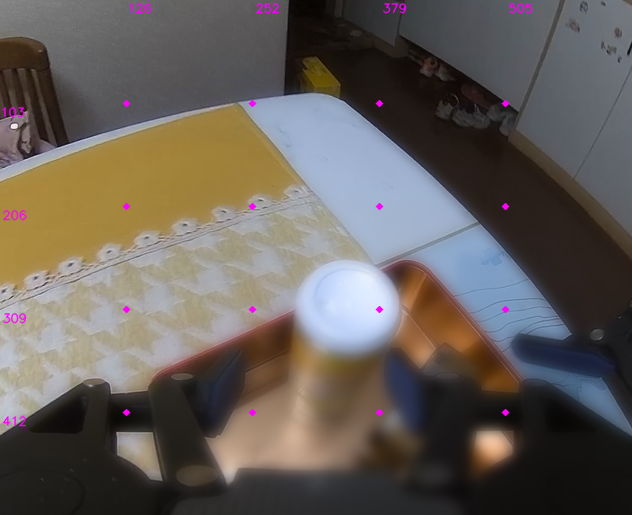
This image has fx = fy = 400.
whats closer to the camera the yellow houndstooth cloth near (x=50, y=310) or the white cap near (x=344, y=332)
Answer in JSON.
{"result": "white cap"}
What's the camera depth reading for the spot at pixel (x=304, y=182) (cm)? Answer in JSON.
{"result_cm": 38.2}
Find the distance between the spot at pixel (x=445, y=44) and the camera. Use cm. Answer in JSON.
{"result_cm": 198.5}
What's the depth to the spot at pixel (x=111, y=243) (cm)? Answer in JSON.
{"result_cm": 31.5}
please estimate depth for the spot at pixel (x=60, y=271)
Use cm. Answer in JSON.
{"result_cm": 29.1}
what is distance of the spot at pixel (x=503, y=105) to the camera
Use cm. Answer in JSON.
{"result_cm": 192.7}
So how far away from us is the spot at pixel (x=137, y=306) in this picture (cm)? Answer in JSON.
{"result_cm": 28.2}
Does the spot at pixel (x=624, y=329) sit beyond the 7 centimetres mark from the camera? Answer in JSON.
{"result": true}
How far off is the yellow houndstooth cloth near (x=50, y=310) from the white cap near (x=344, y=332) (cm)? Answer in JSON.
{"result_cm": 25.0}
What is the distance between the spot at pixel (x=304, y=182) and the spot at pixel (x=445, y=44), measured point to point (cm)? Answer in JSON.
{"result_cm": 210.8}
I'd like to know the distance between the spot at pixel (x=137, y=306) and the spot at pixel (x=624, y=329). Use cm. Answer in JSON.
{"result_cm": 31.2}
